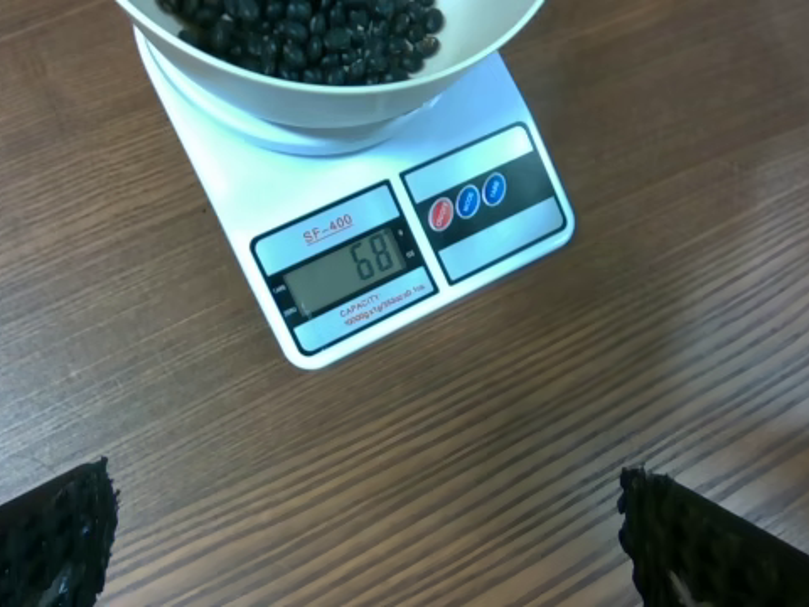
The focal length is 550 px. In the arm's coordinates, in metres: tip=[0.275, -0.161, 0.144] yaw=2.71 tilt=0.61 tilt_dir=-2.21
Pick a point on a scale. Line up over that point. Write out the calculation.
Scale: at (413, 236)
Where the gripper would land: (328, 425)
Error right in the image ≈ 0.035 m
Error up in the image ≈ 0.084 m
Image right, in the arm's axes = (cos(yaw), sin(yaw)) = (cos(2.71), sin(2.71)) = (-0.908, 0.418)
Image up, in the arm's axes = (-sin(yaw), cos(yaw)) = (-0.418, -0.908)
Move = error right × image right + error up × image up = 0.035 × (-0.908, 0.418) + 0.084 × (-0.418, -0.908) = (-0.067, -0.062) m
New position = tip + move = (0.275, -0.161) + (-0.067, -0.062) = (0.208, -0.223) m
Length of the move = √((-0.067)² + (-0.062)²) = 0.091 m
Lined up before the move (within 0.02 m)? 0.091 ≥ 0.02, so no
